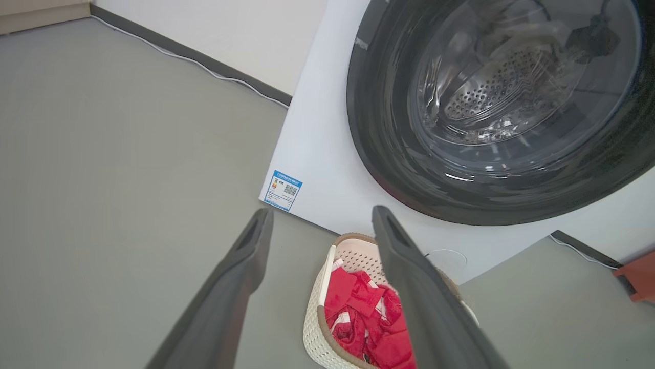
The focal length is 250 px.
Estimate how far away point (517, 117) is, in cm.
42.2
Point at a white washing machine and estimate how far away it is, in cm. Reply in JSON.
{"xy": [469, 121], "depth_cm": 44.2}
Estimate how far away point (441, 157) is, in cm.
45.9
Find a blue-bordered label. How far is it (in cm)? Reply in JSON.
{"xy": [285, 186], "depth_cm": 58.7}
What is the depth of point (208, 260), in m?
0.465
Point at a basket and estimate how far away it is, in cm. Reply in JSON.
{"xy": [353, 249], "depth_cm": 50.2}
